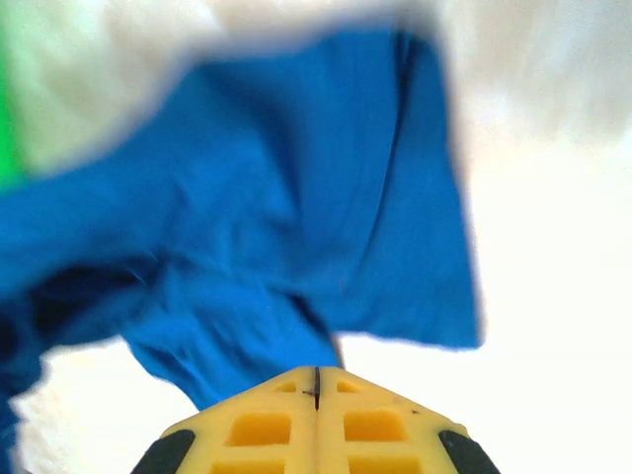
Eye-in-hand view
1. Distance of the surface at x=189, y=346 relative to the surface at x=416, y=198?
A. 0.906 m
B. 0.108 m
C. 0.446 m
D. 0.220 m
D. 0.220 m
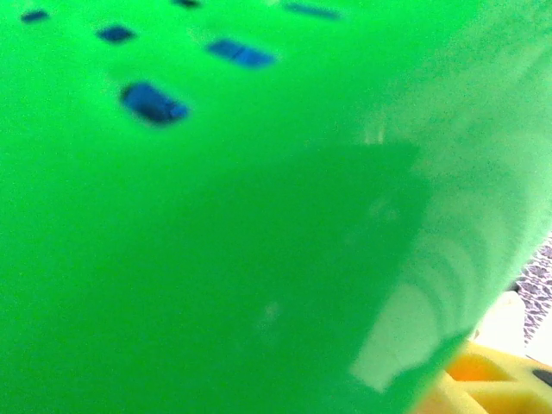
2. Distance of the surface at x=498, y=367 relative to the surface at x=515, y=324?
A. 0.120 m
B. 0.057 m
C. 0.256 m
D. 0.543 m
D. 0.543 m
